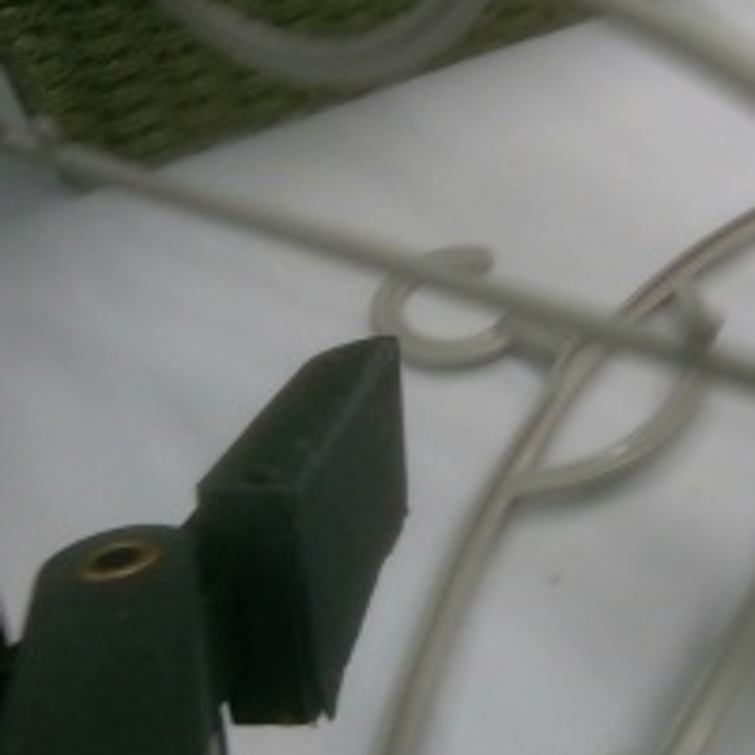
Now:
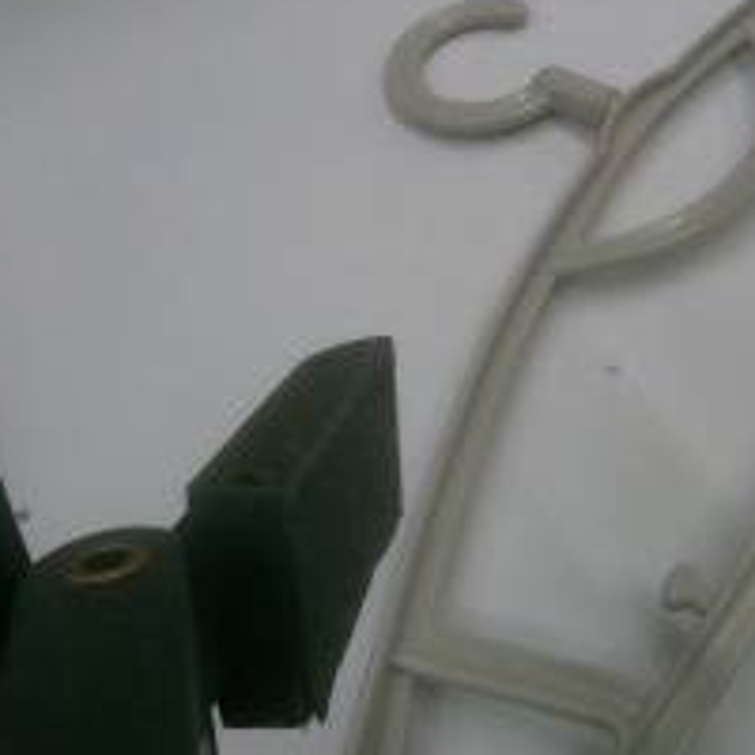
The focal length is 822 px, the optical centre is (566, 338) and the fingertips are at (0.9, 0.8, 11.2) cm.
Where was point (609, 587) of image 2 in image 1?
out of view
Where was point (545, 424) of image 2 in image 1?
[498, 628]
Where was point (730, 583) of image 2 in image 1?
[656, 754]
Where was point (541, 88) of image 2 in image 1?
[504, 330]
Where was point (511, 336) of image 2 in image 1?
[472, 550]
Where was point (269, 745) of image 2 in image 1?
out of view
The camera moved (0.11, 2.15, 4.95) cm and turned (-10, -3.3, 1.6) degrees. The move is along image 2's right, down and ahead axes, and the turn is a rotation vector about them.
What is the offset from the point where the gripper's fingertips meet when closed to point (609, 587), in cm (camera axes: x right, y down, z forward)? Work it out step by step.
In image 1: out of view, so can't triangulate
Depth ≈ 17.8 cm
Right of the camera = (x - centre x) · depth / focal length = (609 - 566) · 17.8 / 822 = 0.9 cm
Down from the camera = (y - centre y) · depth / focal length = (587 - 338) · 17.8 / 822 = 5.4 cm
Offset = (right, down, depth) - fingertips = (0.9, 5.4, 17.8) - (0.9, 0.8, 11.2) = (0.0, 4.6, 6.6) cm
Between the fingers? no
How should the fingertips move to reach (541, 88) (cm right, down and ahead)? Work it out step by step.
In image 1: (504, 330)
Lens distortion: small
With the camera's turn undone = (504, 330) rotated by (10, 3.3, -1.6) degrees = (549, 186)
Parallax in y = 186 - 88 = 98 px
Pixels from centre = 186 - 338 = -152 px
Depth = (focal length · move down - pixels from centre · move ahead) / parallax = (822 · 2.15 - (-152) · 4.95) / 98 = (1767.3 - (-752.4)) / 98 = 2519.7 / 98 = 25.7 cm
Right of the camera = (x - centre x) · depth / focal length = (541 - 566) · 25.7 / 822 = -0.8 cm
Down from the camera = (y - centre y) · depth / focal length = (88 - 338) · 25.7 / 822 = -7.8 cm
Offset = (right, down, depth) - fingertips = (-0.8, -7.8, 25.7) - (0.9, 0.8, 11.2) = (-1.7, -8.6, 14.5) cm
Between the fingers? no
